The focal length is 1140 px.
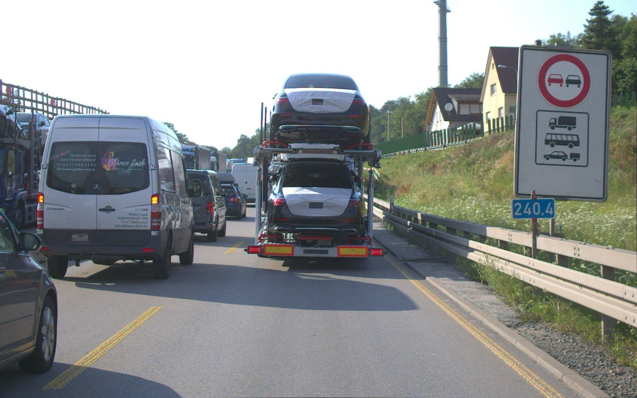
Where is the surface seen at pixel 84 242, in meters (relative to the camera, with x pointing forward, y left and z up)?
(17.27, 3.52, -0.72)

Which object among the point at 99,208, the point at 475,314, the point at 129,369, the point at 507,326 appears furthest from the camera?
the point at 99,208

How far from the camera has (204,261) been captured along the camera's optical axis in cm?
2289

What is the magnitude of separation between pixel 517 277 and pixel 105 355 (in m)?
6.26

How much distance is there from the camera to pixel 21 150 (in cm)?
3455

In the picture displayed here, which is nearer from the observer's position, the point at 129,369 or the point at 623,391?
the point at 623,391

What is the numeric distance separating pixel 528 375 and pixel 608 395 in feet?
2.99

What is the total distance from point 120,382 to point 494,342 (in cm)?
419

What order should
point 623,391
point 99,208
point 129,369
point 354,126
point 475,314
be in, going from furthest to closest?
point 354,126, point 99,208, point 475,314, point 129,369, point 623,391

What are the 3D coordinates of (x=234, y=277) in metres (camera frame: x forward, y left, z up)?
(19.21, 1.38, -1.39)

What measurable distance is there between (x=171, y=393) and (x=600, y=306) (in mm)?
4108

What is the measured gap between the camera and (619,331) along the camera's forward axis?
10.9 meters

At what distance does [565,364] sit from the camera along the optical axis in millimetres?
9954

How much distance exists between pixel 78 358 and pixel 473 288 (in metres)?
8.49

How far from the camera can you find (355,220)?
20310mm

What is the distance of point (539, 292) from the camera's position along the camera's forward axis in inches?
568

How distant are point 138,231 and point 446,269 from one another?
262 inches

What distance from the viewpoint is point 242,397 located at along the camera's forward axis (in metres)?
8.25

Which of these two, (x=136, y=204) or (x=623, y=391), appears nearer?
(x=623, y=391)

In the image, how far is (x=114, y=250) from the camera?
17.2m

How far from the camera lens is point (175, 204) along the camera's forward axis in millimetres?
17976

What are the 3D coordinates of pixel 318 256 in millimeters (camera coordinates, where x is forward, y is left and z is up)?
(20851, -50, -1115)

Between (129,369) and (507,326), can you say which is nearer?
(129,369)
